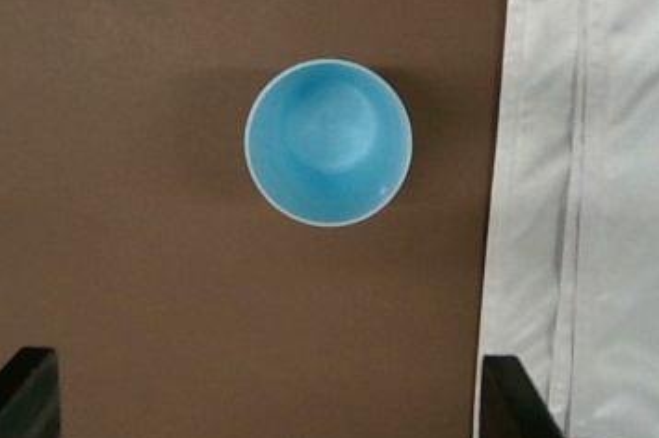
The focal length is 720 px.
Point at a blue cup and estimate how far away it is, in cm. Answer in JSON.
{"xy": [329, 136], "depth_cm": 40.7}
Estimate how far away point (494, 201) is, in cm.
40.7
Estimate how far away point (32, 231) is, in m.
0.420
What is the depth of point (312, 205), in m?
0.359
